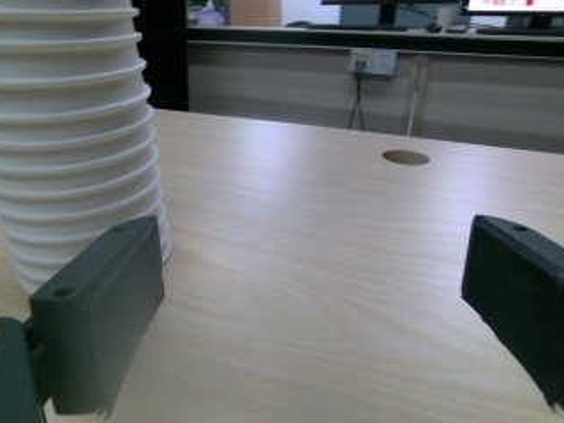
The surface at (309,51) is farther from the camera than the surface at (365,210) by 1263 millimeters.
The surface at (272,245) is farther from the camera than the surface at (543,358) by 176 millimeters.
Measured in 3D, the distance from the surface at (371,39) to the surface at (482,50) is 391 millimeters.
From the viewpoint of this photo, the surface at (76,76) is 158 millimeters away.
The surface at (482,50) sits 1349 millimeters from the camera.
